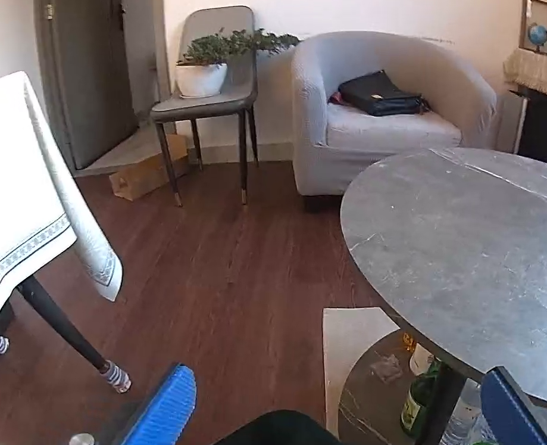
What depth does the camera see the spot at pixel <309, 36> at?
A) 5 ft
B) 10 ft
A) 5 ft
Give me the depth of the spot at pixel <117, 236>.
A) 5 ft
B) 8 ft
C) 22 ft
D) 13 ft
A) 5 ft
Calculate the distance from the spot at pixel <143, 143> to the spot at pixel <195, 258>.
A) 5 ft
B) 4 ft
A) 5 ft
Which is further into the scene, the spot at pixel <195, 258> or the spot at pixel <143, 143>?
A) the spot at pixel <195, 258>
B) the spot at pixel <143, 143>
B) the spot at pixel <143, 143>
